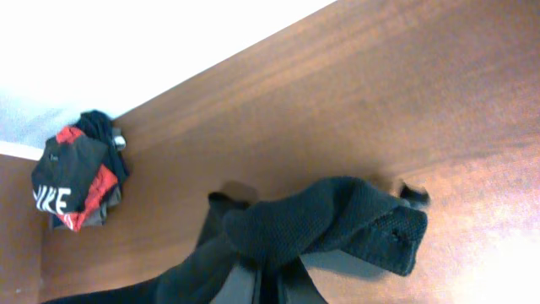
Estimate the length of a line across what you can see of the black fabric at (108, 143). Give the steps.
Physical span: about 20.2 cm
Endpoints: (84, 112), (126, 167)
Apparent span = sqrt((126 - 84)^2 + (167 - 112)^2) = 69 px
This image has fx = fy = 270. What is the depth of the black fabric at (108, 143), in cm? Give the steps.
Distance from the camera = focal length * physical span / apparent span = 270 * 20.2 / 69 = 79.0 cm
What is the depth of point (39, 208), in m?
0.731
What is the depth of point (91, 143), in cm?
71.5
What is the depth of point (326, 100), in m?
0.567
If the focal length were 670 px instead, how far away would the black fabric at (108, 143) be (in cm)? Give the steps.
Distance from the camera = focal length * physical span / apparent span = 670 * 20.2 / 69 = 196.1 cm
